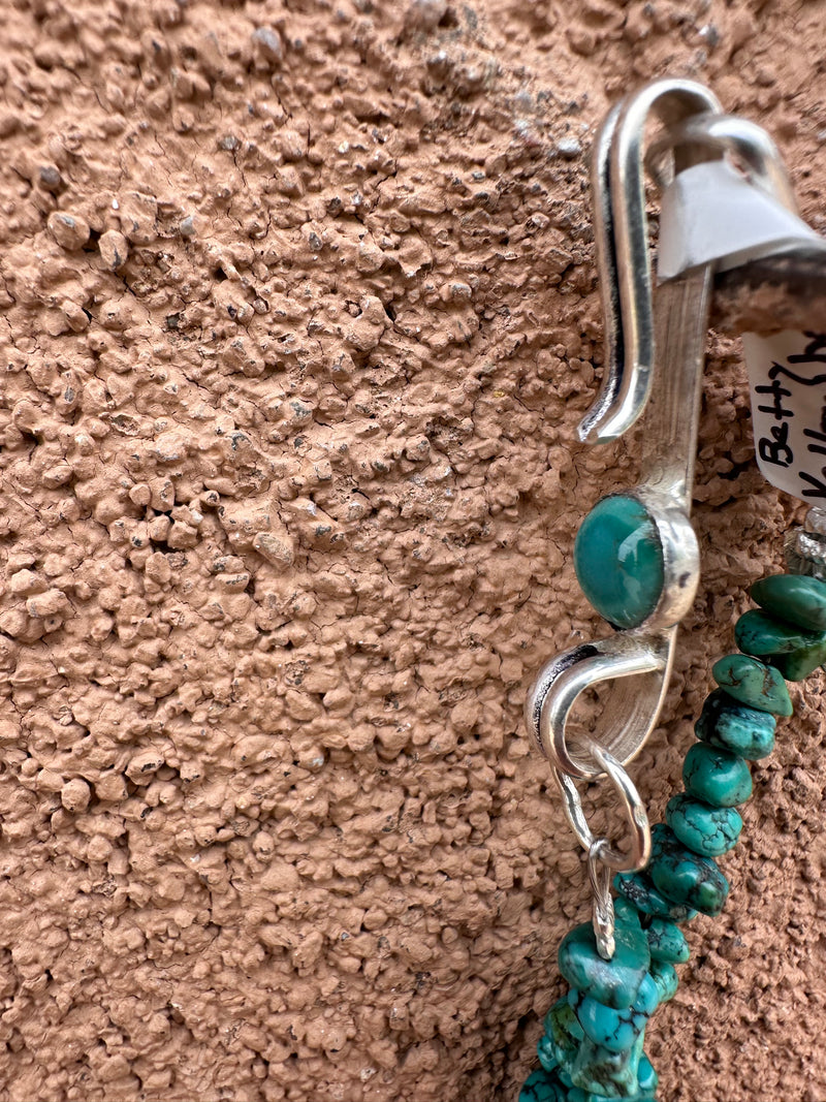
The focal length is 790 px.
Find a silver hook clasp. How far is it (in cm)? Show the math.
Location: (671, 390)
Edge pixels: (598, 946), (697, 86)
Size in pixels = √((697 - 598)² + (946 - 86)²) = 866 px
True size ≈ 4.4 cm
Depth = focal length × true size / size in pixels = 790 × 4.4 / 866 = 4.0 cm
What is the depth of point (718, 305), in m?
0.04
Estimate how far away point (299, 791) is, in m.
0.05
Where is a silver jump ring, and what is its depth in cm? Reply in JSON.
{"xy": [628, 806], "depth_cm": 4.2}
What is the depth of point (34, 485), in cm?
4.7
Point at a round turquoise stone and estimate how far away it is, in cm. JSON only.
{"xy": [621, 560], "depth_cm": 4.1}
